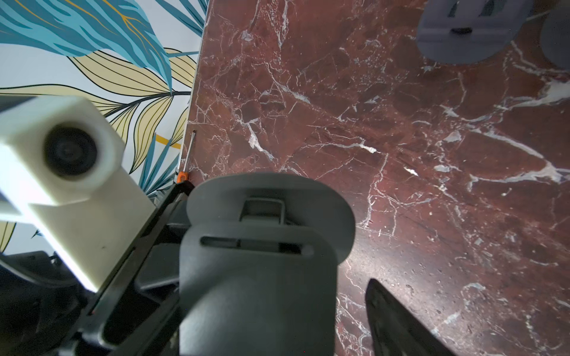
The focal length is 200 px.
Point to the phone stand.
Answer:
[256,277]

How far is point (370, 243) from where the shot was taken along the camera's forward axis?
259 millimetres

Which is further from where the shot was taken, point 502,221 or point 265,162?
point 265,162

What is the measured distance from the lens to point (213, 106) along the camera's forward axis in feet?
1.420

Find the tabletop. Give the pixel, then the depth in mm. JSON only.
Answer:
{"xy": [400, 122], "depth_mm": 235}

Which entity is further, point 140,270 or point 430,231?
point 430,231

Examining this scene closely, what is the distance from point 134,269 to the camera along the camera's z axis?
0.099m

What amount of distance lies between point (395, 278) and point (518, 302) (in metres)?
0.100

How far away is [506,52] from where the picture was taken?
187 mm

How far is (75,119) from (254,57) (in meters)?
0.340

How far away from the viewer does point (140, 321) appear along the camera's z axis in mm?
94

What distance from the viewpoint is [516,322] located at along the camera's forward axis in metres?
0.189

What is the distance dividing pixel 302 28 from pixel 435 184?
0.272 metres

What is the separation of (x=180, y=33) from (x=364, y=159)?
506mm

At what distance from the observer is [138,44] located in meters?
0.426

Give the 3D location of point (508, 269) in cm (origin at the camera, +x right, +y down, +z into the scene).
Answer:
(21.7, 8.3, 19.0)

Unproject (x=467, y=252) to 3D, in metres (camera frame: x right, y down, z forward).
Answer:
(0.194, 0.074, 0.206)

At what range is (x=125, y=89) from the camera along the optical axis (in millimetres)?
441

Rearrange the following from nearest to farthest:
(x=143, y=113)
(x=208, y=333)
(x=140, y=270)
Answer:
(x=208, y=333) → (x=140, y=270) → (x=143, y=113)
